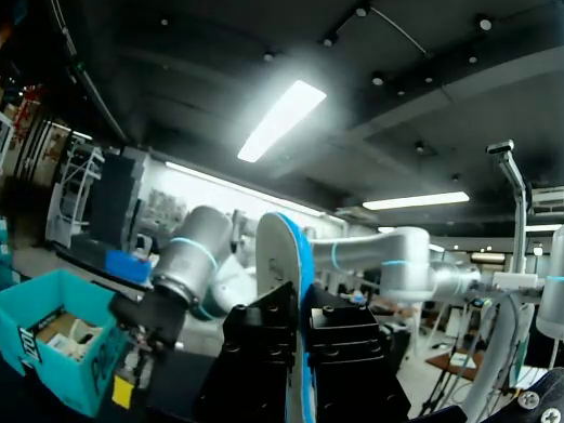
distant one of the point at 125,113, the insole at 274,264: The point at 125,113
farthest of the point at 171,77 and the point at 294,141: The point at 294,141
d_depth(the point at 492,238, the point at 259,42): 2.03 m
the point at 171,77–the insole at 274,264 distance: 3.49 m
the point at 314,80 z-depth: 2.25 m
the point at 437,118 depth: 2.07 m
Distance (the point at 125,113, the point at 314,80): 3.80 m
